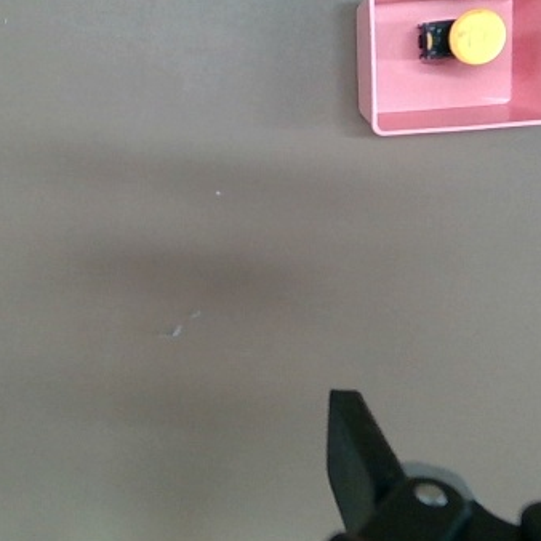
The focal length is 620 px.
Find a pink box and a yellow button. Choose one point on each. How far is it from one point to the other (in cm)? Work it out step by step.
Pink box: at (410, 96), depth ≈ 52.2 cm
Yellow button: at (479, 29), depth ≈ 43.2 cm
Offset in the image plane ≈ 3.9 cm
Depth offset = 52.2 − 43.2 = 9.0 cm
Distance = √(offset in the image plane² + depth offset²) = √(3.9² + 9.0²) = 9.8 cm
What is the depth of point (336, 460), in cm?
13.8
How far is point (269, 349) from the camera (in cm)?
56.9
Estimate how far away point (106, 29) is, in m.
0.52
